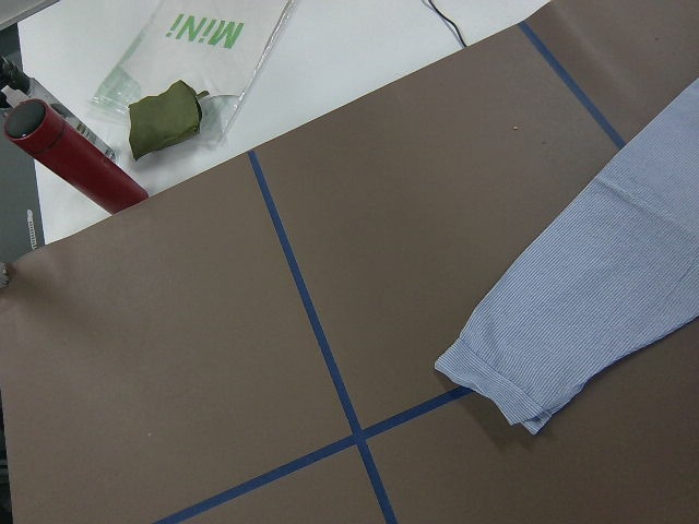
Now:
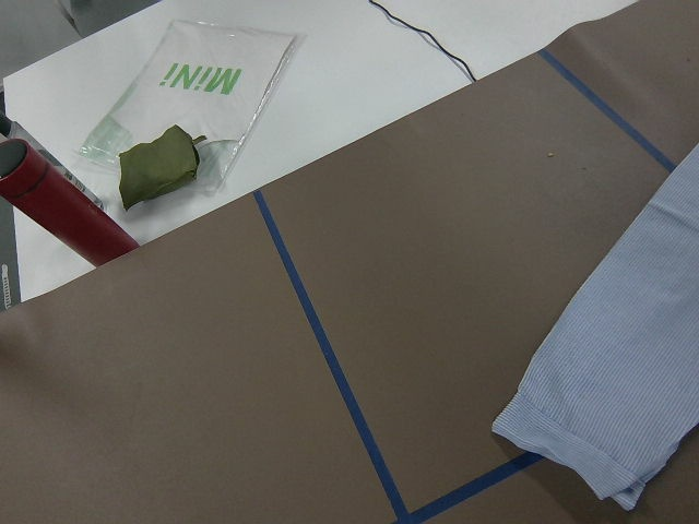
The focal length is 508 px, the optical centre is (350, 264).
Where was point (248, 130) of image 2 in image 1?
[248, 86]
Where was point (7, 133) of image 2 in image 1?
[26, 91]
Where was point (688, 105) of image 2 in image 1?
[646, 84]
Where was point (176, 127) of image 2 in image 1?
[180, 82]
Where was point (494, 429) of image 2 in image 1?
[435, 367]
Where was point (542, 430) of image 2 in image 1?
[474, 369]
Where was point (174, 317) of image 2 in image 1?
[177, 262]
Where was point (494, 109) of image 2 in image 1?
[469, 81]
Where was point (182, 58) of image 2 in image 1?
[188, 9]
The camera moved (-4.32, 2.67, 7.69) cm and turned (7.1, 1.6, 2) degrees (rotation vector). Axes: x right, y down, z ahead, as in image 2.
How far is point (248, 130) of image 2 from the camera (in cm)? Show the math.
In image 1: (248, 86)
Lens distortion: small
Without the rotation = (248, 86) rotated by (-7.1, -1.6, -2) degrees = (232, 157)
Parallax in y = 157 - 130 = 27 px
Pixels from centre = 157 - 264 = -107 px
Depth = (focal length * move down - pixels from centre * move ahead) / parallax = (508 * 2.67 - (-107) * 7.69) / 27 = (1356.36 - (-822.83)) / 27 = 2179.19 / 27 = 80.7 cm
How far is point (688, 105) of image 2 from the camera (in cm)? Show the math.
In image 1: (646, 84)
Lens distortion: small
Without the rotation = (646, 84) rotated by (-7.1, -1.6, -2) degrees = (612, 145)
Parallax in x = 612 - 688 = -76 px
Pixels from centre = 612 - 350 = 262 px
Depth = (focal length * move right - pixels from centre * move ahead) / parallax = (508 * (-4.32) - 262 * 7.69) / (-76) = (-2194.56 - 2014.78) / (-76) = -4209.34 / (-76) = 55.4 cm
